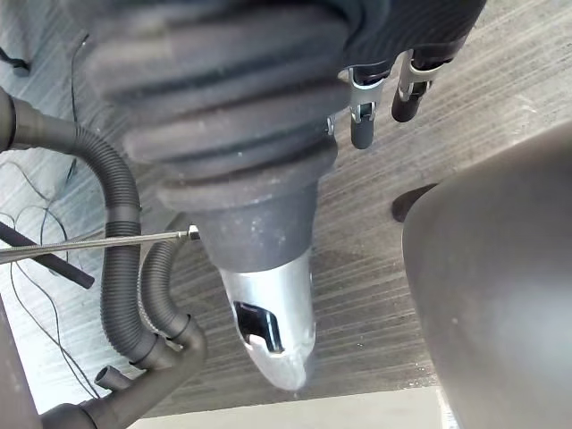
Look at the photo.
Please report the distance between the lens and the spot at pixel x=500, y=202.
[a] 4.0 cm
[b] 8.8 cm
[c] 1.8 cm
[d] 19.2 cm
[b]
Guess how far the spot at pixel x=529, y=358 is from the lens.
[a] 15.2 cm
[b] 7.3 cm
[b]
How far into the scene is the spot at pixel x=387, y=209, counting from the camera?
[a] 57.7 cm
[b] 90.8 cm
[a]
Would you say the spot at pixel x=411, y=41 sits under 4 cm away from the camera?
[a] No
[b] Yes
[a]
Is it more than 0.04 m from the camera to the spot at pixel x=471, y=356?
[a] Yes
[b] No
[a]
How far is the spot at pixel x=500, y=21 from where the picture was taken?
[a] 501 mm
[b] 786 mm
[a]
